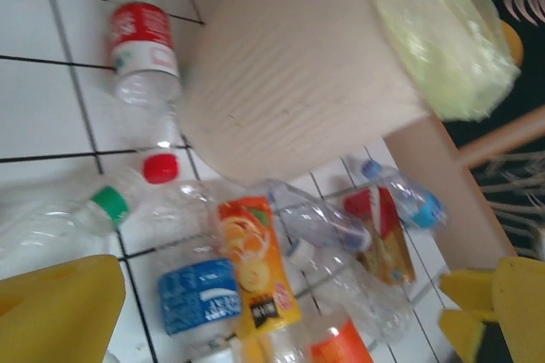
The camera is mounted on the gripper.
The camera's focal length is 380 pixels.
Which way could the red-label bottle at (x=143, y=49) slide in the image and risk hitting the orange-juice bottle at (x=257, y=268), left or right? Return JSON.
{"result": "right"}

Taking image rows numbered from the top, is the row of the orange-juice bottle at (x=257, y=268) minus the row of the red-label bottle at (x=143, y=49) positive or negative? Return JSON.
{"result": "positive"}

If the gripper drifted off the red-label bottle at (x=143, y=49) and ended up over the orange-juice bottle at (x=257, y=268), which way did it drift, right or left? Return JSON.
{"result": "right"}

